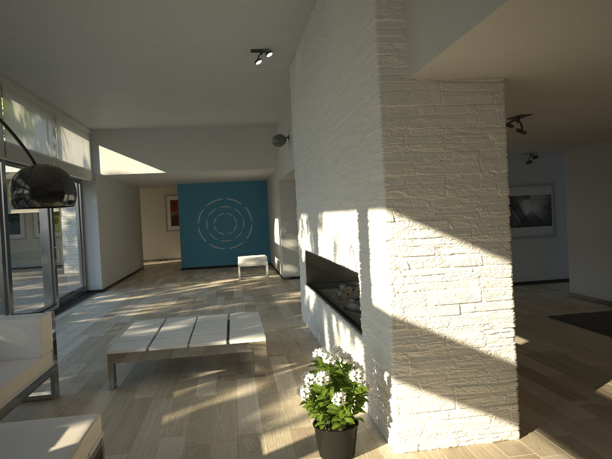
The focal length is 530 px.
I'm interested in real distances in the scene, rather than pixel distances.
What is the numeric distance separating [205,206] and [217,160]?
356cm

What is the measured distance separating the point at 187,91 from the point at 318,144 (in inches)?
135

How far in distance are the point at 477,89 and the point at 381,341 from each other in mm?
1453

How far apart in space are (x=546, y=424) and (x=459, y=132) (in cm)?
175

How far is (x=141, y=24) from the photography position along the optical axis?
187 inches

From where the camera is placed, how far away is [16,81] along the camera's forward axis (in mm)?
6395

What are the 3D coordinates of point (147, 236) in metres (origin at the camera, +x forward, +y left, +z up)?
(17.12, 5.13, -0.44)

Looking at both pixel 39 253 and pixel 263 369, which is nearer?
pixel 263 369

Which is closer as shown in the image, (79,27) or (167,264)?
(79,27)

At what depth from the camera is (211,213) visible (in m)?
13.6

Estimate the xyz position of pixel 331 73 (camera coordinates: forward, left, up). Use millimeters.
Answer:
(3940, -189, 1111)

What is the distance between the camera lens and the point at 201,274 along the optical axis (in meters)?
12.2

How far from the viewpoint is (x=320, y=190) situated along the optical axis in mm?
4658

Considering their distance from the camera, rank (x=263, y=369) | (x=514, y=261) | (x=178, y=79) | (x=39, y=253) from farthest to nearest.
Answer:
(x=514, y=261) → (x=39, y=253) → (x=178, y=79) → (x=263, y=369)

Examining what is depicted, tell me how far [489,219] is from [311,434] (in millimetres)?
1587

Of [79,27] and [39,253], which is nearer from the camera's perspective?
[79,27]

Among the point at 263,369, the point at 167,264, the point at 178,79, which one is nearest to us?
the point at 263,369

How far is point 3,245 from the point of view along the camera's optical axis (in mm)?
6051

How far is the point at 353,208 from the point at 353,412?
130 centimetres

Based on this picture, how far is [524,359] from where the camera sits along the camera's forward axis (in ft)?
14.2

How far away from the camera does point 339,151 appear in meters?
3.79

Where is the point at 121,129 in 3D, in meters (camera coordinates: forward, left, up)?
(9.98, 3.47, 1.75)

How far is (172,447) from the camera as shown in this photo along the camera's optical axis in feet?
9.79
